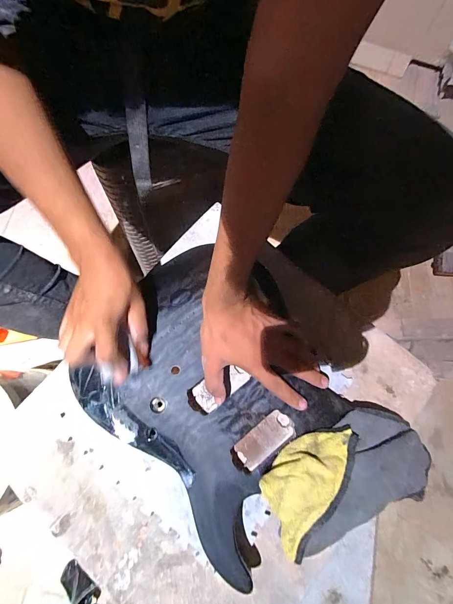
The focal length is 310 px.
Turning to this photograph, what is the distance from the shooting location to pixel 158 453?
1.257ft

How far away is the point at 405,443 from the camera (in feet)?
1.19

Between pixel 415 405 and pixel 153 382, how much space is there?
37.5 centimetres

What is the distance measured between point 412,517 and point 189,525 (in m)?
0.66

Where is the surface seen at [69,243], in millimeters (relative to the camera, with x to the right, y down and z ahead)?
(-181, -68, 359)

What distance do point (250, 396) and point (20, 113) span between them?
389mm

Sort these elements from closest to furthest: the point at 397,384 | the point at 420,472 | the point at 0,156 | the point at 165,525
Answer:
the point at 0,156
the point at 420,472
the point at 165,525
the point at 397,384

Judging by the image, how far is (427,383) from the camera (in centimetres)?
46.1

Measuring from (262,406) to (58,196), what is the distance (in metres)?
0.34

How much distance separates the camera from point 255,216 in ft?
1.00

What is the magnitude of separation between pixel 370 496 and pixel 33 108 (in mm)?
538

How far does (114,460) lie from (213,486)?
14.3 centimetres

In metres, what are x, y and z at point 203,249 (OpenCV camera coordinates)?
(-0.034, -0.076, 0.449)

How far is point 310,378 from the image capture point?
39.6 centimetres

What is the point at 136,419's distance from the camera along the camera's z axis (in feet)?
1.28

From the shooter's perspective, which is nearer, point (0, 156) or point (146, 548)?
point (0, 156)

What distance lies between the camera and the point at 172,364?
1.323ft

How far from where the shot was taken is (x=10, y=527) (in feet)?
2.45

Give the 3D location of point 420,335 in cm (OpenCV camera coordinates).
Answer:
(49.5, 8.5, 79.0)

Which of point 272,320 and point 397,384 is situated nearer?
point 272,320

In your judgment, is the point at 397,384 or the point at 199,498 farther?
the point at 397,384

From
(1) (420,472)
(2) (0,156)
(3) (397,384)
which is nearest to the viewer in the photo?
(2) (0,156)

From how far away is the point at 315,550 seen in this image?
1.173ft
